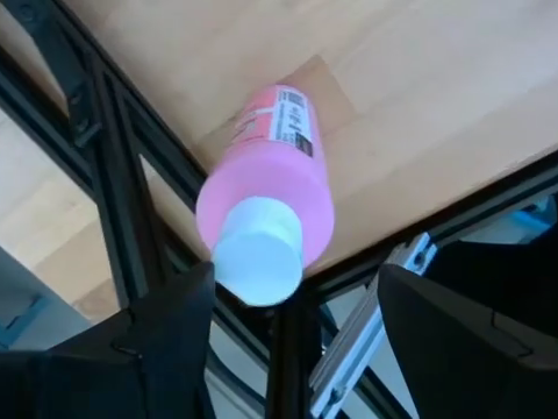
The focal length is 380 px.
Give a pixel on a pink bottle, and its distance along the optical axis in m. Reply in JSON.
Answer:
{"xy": [274, 175], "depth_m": 0.125}

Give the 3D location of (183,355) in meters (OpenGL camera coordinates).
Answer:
(-0.020, -0.031, -0.077)

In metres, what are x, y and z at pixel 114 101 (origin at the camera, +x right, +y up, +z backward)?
(-0.097, 0.063, -0.217)

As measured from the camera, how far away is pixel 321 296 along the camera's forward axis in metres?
0.314

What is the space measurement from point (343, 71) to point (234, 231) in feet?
0.553

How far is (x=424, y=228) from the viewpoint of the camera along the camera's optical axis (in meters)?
0.290

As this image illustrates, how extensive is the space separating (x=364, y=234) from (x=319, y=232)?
0.563 feet

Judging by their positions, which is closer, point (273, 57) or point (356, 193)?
point (273, 57)

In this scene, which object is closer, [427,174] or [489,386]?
[489,386]

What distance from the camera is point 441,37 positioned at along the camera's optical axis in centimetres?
22.9

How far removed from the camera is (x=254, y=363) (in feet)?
1.098

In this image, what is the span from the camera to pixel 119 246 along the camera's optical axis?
177 mm

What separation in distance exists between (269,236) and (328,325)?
228 mm

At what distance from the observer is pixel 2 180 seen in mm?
280

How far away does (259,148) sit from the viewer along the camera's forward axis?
0.431ft

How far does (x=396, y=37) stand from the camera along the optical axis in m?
0.229

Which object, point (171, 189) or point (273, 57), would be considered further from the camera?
point (171, 189)

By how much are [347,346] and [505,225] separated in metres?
0.163
